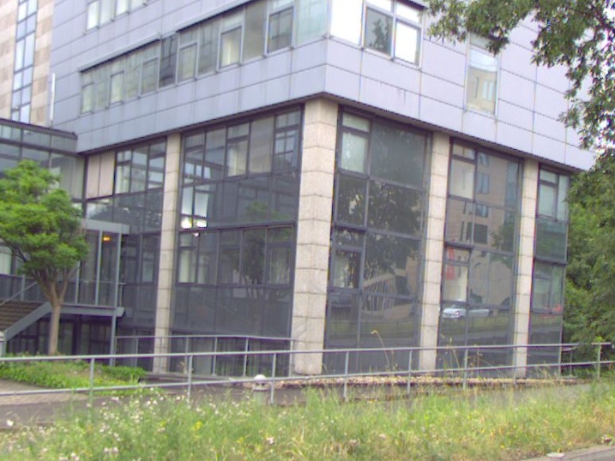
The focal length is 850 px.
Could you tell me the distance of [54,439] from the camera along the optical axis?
6686mm

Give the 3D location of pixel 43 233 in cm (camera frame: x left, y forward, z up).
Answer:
(777, 2471, -9)

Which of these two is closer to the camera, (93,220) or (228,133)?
(228,133)

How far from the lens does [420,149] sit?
27359 mm

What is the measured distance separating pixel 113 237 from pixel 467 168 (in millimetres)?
13045

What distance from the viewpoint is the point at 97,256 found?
31.3 meters

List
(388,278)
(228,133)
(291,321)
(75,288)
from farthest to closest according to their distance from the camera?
(75,288), (228,133), (388,278), (291,321)

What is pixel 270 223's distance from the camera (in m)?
25.7

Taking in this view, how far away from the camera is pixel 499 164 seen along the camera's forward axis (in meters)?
30.0

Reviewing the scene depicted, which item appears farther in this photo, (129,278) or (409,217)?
(129,278)

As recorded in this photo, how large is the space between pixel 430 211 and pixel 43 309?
1379 cm

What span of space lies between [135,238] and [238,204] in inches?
261

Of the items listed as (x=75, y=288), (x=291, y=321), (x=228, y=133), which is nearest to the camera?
(x=291, y=321)

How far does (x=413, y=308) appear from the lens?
26.9 m

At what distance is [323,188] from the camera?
80.0ft

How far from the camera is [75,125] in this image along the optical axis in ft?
117

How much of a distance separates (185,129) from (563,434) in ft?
75.1

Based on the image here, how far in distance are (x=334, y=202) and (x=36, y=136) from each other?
1526 centimetres

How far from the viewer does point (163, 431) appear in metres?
6.65

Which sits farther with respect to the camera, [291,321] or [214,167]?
[214,167]

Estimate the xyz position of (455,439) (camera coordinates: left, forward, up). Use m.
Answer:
(-1.36, 7.84, -1.86)

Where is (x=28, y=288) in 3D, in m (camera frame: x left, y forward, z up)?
(11.23, 33.65, -2.24)

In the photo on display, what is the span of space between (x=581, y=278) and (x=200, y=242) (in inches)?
1292
